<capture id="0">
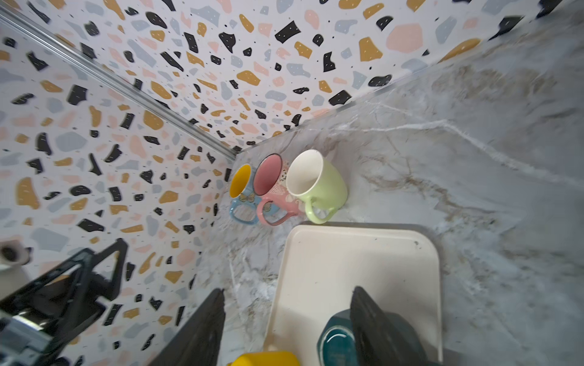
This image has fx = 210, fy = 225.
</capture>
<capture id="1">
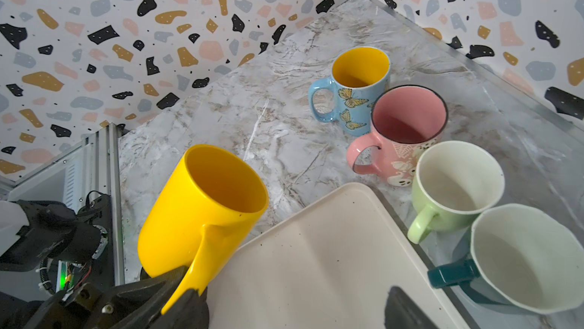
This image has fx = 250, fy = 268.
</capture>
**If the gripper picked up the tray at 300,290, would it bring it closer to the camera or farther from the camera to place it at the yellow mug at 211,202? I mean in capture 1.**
closer

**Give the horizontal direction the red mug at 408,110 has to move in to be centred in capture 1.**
left

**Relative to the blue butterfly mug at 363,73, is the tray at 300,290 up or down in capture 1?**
down

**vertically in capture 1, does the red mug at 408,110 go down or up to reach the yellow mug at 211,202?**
down

